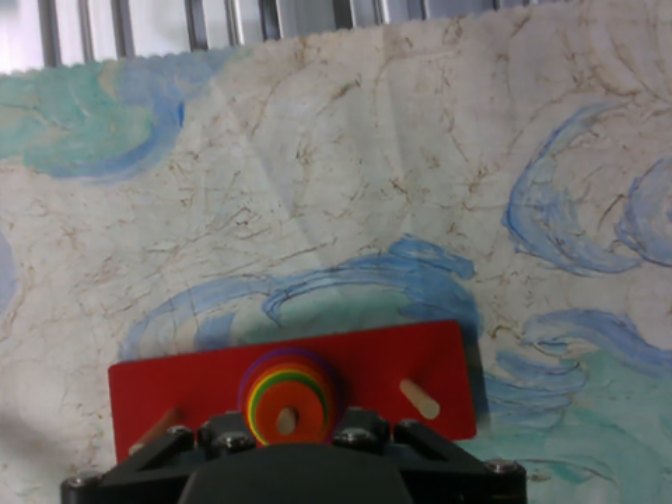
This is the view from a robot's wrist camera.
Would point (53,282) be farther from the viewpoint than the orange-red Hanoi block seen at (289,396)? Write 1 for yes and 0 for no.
1
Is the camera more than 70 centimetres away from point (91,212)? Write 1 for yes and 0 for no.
0
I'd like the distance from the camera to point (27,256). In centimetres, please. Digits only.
32.4
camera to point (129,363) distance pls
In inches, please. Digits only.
12.3
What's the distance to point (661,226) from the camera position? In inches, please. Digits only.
13.2
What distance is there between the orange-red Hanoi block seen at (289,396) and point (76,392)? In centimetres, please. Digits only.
12.2
